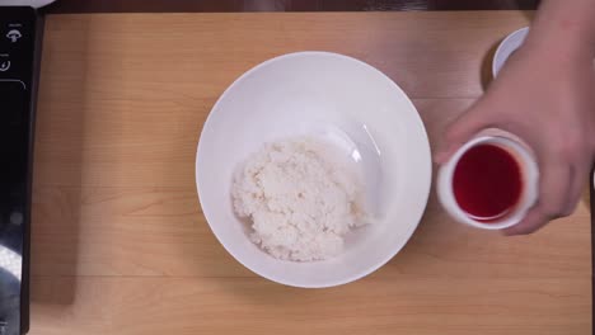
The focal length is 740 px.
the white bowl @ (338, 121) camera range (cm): 66.4
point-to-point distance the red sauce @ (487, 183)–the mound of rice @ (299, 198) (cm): 15.3
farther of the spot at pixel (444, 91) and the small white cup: spot at pixel (444, 91)
